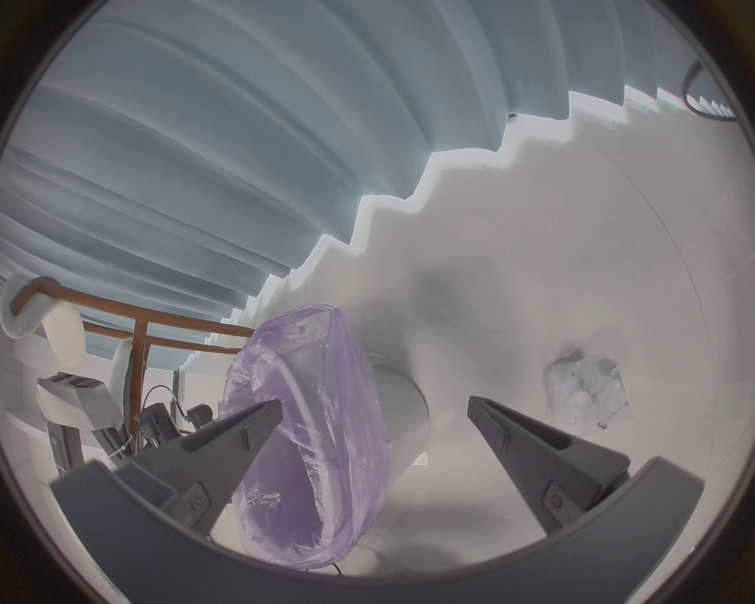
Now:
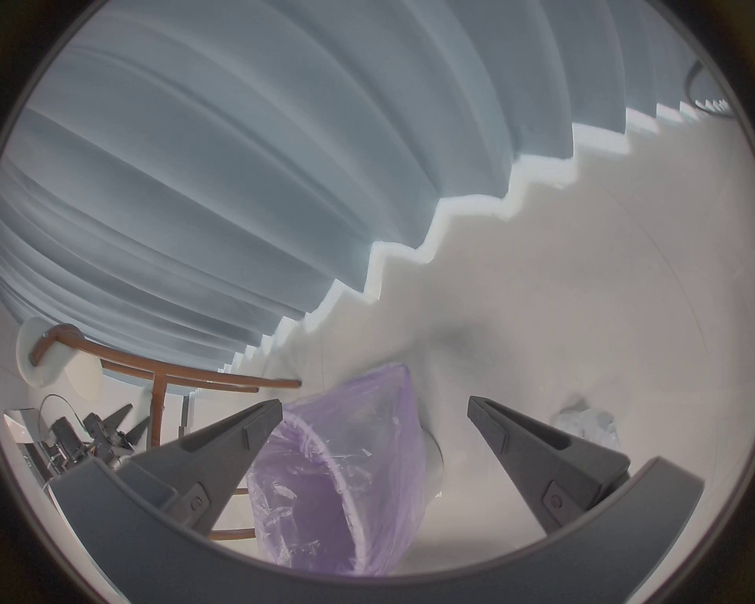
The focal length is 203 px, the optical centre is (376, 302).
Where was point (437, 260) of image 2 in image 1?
[426, 210]
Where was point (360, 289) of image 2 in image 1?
[346, 241]
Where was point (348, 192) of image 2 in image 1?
[337, 135]
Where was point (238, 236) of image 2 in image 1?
[222, 185]
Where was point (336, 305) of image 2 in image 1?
[322, 259]
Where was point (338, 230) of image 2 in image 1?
[326, 178]
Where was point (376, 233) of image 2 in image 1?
[366, 184]
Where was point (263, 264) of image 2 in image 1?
[247, 215]
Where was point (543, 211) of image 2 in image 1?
[537, 167]
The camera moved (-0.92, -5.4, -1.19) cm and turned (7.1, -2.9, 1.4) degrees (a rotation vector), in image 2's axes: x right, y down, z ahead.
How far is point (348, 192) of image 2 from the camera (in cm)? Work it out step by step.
In image 1: (337, 135)
Lens distortion: too large to triangulate
Depth by eye ≈ 34.3 cm
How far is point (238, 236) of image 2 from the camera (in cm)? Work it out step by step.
In image 1: (222, 185)
Lens distortion: too large to triangulate
Depth by eye ≈ 39.7 cm
